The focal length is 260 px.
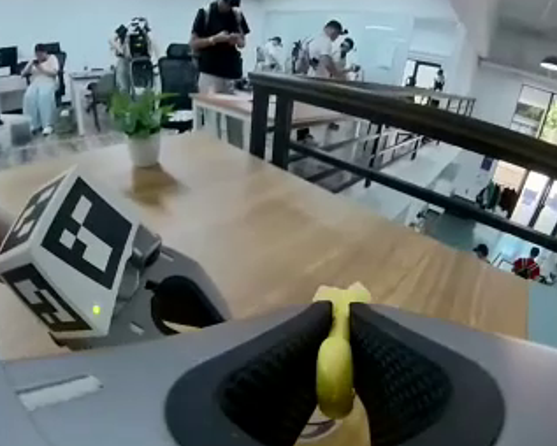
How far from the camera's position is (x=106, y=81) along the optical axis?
3.811 m

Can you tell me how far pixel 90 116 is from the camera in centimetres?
430.1

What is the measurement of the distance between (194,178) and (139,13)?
6903 millimetres

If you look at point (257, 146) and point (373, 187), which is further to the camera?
point (373, 187)

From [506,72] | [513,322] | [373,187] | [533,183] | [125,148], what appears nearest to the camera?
[513,322]

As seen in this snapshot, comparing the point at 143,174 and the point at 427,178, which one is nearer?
the point at 143,174

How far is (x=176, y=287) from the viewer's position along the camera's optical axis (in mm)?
249

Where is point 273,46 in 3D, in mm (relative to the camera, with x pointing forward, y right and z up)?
(5281, -270, 3943)

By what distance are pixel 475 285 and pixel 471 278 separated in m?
0.020

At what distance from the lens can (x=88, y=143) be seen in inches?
142.13

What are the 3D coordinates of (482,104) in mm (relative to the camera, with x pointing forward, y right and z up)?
(5450, 5512, 3118)

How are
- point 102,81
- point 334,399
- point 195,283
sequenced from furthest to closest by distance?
point 102,81, point 195,283, point 334,399

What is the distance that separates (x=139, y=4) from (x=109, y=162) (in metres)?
6.747

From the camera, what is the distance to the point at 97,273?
0.507 ft

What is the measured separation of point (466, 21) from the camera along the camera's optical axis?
2.779 m

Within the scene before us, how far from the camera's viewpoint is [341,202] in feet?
2.213

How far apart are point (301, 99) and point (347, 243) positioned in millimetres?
549

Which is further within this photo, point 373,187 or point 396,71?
point 396,71

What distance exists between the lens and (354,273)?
473 millimetres

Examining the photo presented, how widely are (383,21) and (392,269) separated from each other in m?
6.095

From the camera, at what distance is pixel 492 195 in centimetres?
636.3

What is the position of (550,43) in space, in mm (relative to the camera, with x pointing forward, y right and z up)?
(3307, 6309, 4065)

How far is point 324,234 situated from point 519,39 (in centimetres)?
787.0
